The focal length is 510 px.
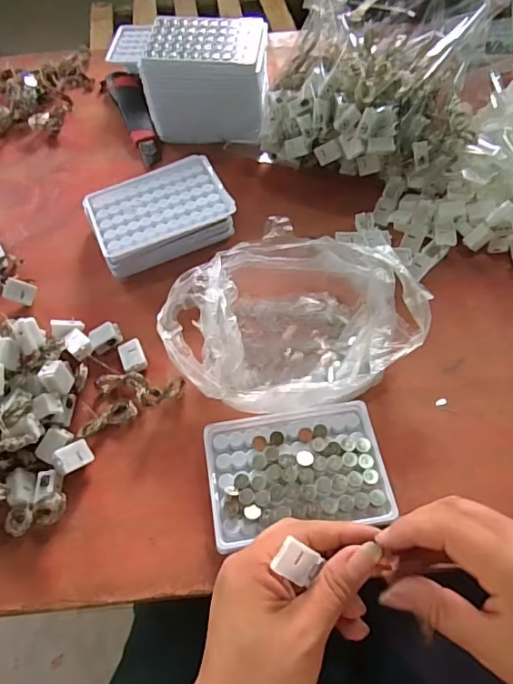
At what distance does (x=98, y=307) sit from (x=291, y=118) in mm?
278

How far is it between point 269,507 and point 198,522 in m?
0.057

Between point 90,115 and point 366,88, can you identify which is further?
point 90,115

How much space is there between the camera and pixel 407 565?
0.971 feet

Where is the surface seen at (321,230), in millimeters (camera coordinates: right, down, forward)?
(69, -118, 535)

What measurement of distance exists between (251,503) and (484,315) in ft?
0.907

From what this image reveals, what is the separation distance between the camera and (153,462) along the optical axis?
40.7 cm

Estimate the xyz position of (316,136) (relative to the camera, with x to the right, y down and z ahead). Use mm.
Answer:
(62, -209, 517)

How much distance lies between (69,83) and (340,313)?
1.643 feet

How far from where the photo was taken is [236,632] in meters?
0.251

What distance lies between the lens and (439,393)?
1.402ft

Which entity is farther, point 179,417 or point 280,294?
point 280,294

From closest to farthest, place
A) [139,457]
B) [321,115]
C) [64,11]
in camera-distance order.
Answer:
1. [139,457]
2. [321,115]
3. [64,11]

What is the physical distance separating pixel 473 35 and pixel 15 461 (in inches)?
23.12

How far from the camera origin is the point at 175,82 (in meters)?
0.552

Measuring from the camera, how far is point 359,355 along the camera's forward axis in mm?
421

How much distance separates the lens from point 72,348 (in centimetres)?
43.6

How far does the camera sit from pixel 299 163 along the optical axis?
1.852ft

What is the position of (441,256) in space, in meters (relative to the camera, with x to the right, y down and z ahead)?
(0.185, -0.086, 0.505)

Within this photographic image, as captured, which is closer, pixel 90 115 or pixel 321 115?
pixel 321 115

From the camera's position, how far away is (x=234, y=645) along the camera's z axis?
24.8cm

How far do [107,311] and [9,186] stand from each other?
9.40 inches

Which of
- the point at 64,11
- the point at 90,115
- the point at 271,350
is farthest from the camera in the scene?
the point at 64,11
